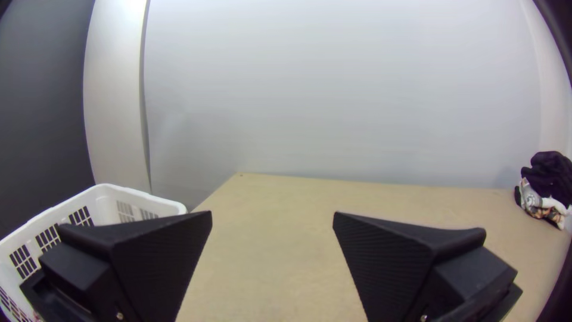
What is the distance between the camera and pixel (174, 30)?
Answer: That's 523 mm.
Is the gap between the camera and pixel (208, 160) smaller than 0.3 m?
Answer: no
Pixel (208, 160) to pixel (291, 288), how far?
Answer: approx 515 mm
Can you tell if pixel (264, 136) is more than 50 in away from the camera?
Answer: no
